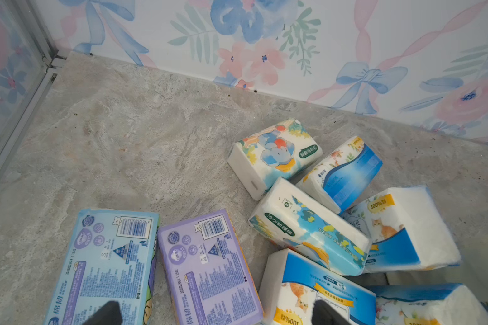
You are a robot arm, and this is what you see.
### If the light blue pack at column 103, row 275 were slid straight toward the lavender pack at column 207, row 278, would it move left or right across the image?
Right.

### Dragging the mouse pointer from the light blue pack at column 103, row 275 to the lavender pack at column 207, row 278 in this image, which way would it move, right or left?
Right.

